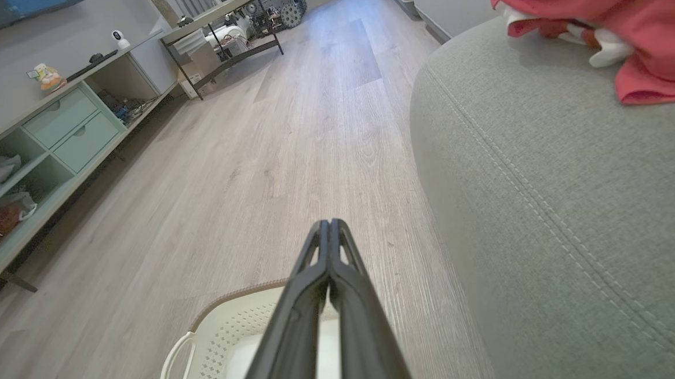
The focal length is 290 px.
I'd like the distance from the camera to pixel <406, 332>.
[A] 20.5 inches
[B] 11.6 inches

[A]

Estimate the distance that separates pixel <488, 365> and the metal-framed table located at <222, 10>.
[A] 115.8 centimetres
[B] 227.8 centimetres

[B]

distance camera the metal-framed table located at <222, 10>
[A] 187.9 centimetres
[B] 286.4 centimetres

[A]

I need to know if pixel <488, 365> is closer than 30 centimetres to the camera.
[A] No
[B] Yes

[A]

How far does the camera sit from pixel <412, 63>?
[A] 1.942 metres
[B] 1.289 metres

[B]

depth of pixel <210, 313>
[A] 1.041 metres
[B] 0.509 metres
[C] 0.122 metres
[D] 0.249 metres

[B]

